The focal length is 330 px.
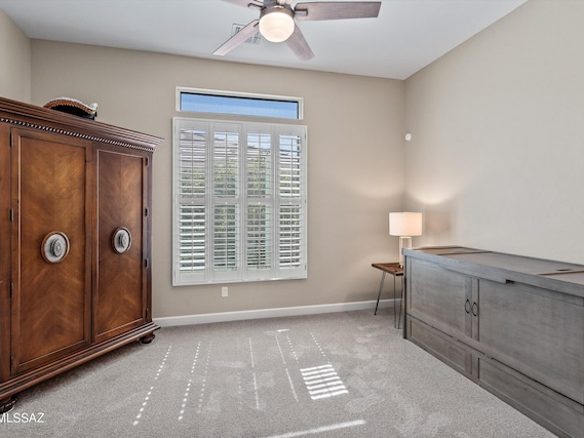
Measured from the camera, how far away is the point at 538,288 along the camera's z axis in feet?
6.64

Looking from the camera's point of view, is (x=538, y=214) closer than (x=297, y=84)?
Yes

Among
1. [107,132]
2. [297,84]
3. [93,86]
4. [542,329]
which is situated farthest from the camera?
[297,84]

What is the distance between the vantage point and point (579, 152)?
2.37 meters

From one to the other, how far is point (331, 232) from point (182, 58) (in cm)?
260

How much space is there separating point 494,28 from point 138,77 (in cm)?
348

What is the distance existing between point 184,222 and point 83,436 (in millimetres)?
2087

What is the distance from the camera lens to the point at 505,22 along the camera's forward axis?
2.91 m

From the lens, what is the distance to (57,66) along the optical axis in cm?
322

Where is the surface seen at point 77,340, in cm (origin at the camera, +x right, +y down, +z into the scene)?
(-165, 93, 249)

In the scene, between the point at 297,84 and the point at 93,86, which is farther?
the point at 297,84

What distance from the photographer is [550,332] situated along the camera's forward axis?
1.94 metres

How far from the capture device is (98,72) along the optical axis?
10.9 ft

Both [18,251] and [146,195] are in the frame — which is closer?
[18,251]

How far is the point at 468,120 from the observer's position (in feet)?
10.9

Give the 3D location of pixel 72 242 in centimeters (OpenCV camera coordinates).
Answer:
(-167, 18, 246)

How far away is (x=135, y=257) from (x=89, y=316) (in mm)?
607

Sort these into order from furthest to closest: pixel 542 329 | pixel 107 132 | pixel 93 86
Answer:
1. pixel 93 86
2. pixel 107 132
3. pixel 542 329

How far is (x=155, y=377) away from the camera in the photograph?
8.13 feet

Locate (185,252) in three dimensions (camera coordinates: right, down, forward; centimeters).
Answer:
(-116, 37, 355)

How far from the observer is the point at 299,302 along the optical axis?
400 cm

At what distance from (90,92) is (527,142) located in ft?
13.3

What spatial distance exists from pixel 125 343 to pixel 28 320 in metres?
0.82
